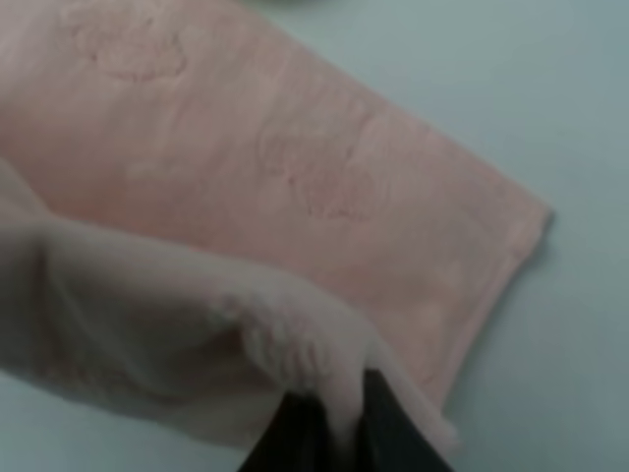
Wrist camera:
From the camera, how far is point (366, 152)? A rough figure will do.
21cm
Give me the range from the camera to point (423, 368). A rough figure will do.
21cm
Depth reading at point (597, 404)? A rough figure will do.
22cm
